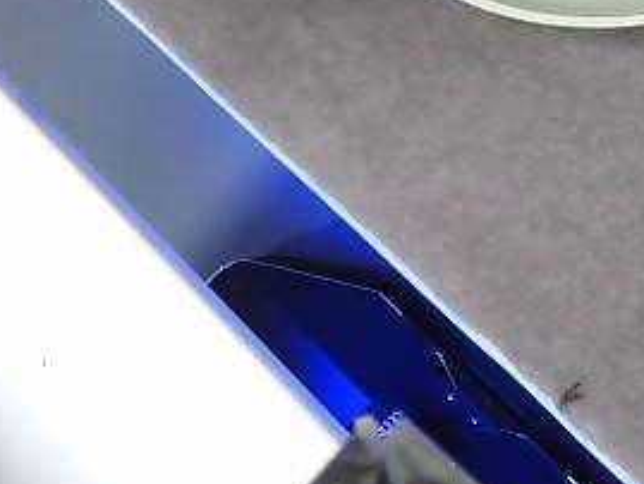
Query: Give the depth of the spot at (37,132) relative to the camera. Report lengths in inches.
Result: 15.5in
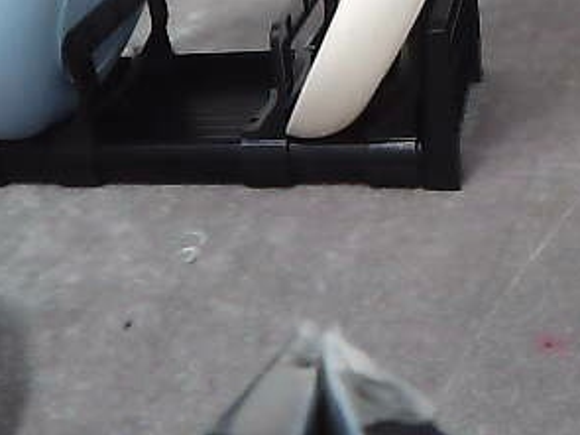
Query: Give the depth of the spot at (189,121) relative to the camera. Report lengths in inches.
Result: 19.6in
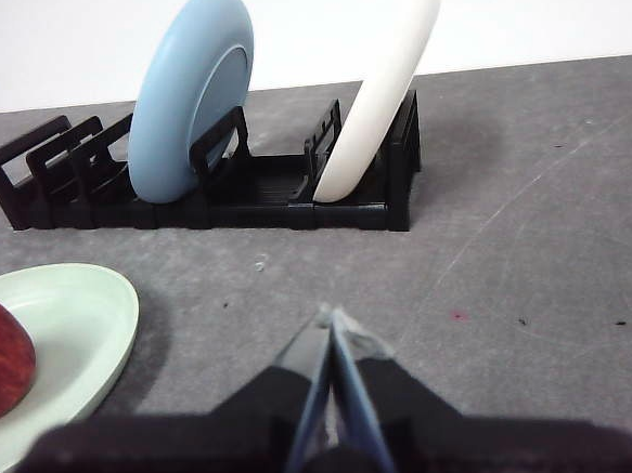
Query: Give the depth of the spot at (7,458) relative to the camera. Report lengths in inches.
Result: 10.7in
